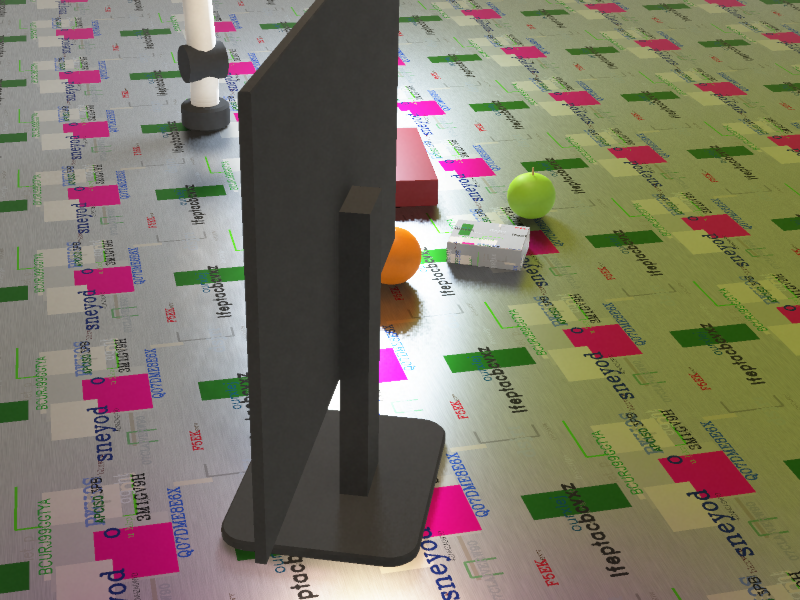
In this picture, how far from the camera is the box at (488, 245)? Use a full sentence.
The distance from the camera to the box at (488, 245) comes out to 160.9 centimetres.
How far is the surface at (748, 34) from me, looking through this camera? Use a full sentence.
The surface at (748, 34) appears at a camera distance of 253.9 centimetres.
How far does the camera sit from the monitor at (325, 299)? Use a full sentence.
By my estimate, the monitor at (325, 299) is 104.4 centimetres from the camera.
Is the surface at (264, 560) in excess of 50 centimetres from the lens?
Yes
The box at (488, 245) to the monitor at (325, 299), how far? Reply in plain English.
Straight-line distance, the box at (488, 245) to the monitor at (325, 299): 59.1 centimetres.
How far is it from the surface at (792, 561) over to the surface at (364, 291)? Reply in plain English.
Straight-line distance, the surface at (792, 561) to the surface at (364, 291): 42.5 centimetres.
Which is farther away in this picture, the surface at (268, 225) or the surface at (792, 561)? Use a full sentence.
Looking at the surface at (268, 225) and the surface at (792, 561), the one further back is the surface at (792, 561).
